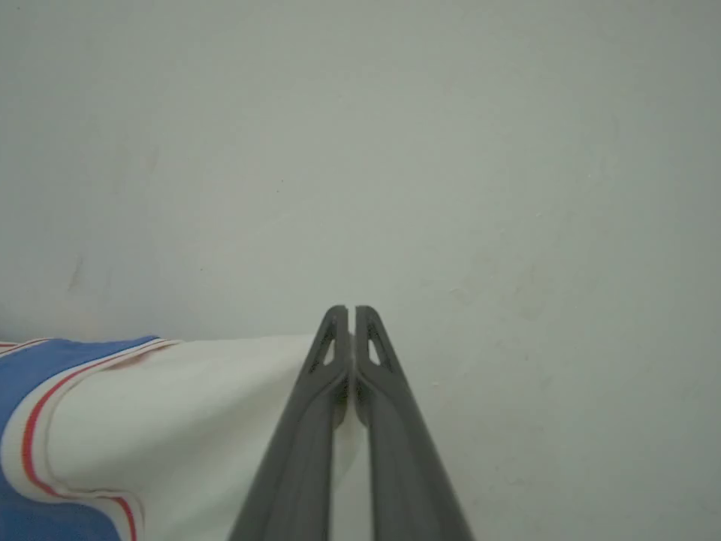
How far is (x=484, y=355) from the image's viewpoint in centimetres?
20.7

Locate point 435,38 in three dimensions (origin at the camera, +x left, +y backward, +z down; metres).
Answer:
(-0.033, -0.161, -0.101)

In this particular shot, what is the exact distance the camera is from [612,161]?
0.171 m

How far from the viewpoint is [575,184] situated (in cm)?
17.5

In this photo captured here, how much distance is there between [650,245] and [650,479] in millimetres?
157

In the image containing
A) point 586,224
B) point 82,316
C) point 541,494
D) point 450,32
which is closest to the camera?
point 450,32

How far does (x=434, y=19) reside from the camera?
159mm

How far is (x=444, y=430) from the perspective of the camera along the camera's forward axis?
0.227 meters

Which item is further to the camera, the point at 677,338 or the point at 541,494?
the point at 541,494

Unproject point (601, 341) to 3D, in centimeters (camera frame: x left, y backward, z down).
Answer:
(-13.0, -20.0, 3.8)

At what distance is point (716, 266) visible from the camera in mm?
183

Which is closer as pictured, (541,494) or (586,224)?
(586,224)

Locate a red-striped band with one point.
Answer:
[29,436]

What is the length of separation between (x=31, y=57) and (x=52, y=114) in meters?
0.028

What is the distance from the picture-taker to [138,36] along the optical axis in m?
0.167

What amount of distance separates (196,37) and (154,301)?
139 millimetres

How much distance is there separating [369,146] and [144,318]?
0.161 metres

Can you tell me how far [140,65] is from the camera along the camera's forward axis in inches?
6.72
